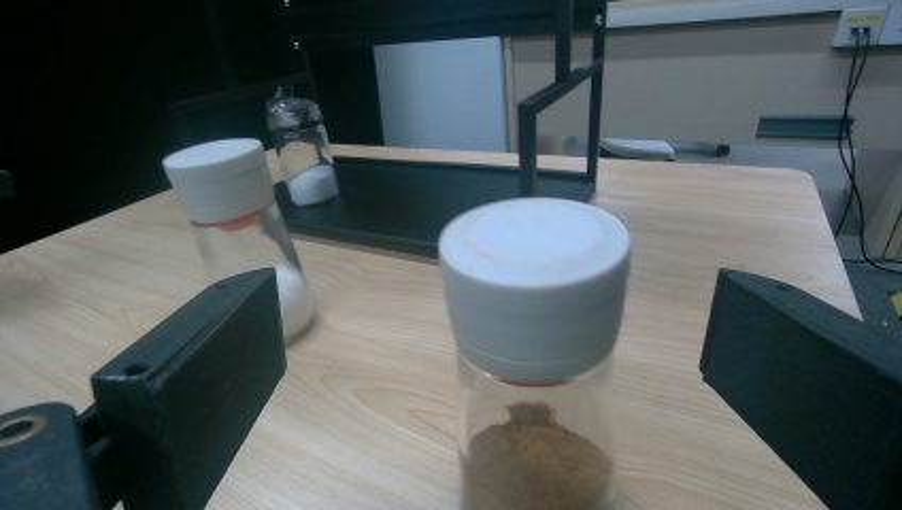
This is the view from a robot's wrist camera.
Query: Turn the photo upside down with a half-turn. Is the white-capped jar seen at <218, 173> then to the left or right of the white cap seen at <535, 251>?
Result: Right
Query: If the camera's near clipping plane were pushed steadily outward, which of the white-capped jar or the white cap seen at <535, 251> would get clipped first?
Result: The white cap
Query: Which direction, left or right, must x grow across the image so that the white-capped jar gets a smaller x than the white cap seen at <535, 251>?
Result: Right
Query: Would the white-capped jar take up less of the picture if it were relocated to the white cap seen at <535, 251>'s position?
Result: No
